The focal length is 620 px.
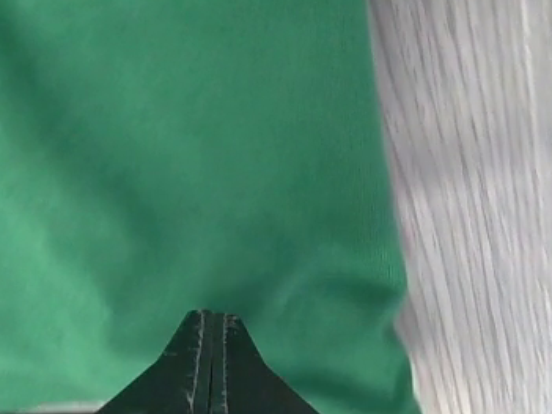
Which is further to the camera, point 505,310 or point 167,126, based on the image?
point 505,310

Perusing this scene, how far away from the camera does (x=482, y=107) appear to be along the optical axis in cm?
14.5

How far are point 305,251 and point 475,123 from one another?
0.05 m

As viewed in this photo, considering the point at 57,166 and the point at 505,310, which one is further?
the point at 505,310

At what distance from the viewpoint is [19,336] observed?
0.564 ft

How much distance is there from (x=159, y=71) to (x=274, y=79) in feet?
0.08

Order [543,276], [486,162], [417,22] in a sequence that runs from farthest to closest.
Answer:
[543,276] > [486,162] > [417,22]

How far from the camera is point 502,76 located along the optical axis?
0.14m

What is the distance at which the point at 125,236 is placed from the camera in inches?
6.09

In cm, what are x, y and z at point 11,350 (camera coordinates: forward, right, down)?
(17.5, -7.9, 4.2)

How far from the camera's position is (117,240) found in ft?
0.51

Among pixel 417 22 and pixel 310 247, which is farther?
pixel 310 247

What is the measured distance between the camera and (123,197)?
14.9 cm

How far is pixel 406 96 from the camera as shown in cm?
14.4

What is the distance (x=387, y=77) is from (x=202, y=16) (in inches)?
1.70

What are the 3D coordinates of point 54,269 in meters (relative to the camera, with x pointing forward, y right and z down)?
(0.158, -0.059, 0.017)

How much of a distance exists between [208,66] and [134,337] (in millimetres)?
81

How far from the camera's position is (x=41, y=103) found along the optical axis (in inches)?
5.29

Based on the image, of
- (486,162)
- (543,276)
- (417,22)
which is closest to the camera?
(417,22)

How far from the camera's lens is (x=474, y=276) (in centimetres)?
17.7

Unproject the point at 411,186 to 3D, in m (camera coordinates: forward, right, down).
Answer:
(0.159, 0.034, -0.005)

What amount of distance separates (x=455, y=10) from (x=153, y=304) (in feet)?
0.34

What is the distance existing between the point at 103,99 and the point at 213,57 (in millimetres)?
27
